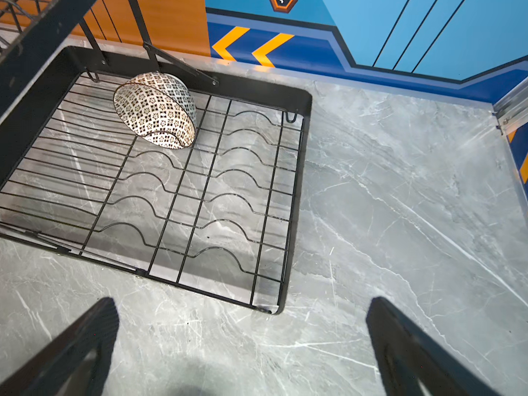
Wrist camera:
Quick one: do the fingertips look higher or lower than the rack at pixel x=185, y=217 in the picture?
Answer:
The fingertips are lower in the picture.
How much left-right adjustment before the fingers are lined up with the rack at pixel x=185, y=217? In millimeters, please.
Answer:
90 mm to the left to line up with the rack at pixel x=185, y=217.
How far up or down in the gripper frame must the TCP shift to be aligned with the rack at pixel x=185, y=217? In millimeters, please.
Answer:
The up/down move of the end effector in its own frame that lines it up with the rack at pixel x=185, y=217 is 122 mm down.
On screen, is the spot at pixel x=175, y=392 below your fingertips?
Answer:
Yes.
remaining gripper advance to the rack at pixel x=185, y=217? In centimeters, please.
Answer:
22.0 cm.
